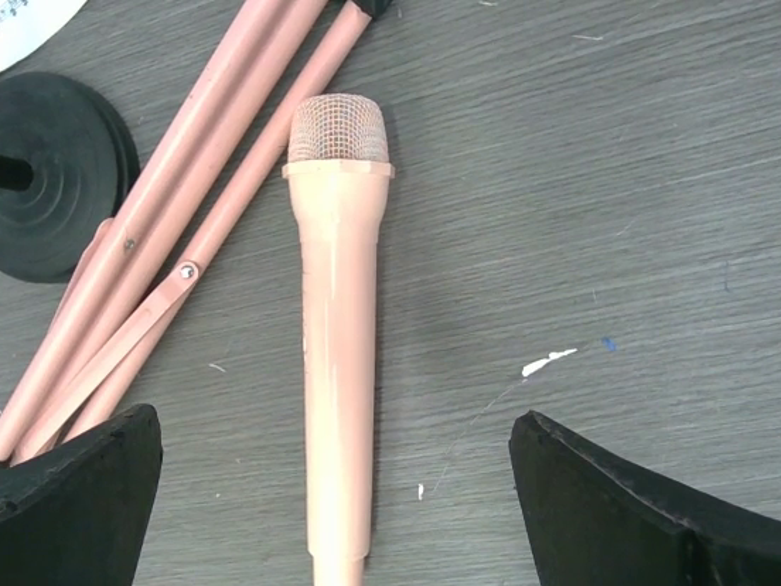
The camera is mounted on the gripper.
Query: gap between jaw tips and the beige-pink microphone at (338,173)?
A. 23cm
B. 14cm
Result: B
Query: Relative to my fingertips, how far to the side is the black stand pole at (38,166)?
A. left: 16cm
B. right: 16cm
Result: A
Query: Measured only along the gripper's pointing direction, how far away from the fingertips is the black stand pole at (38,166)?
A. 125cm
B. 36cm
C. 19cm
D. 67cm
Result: C
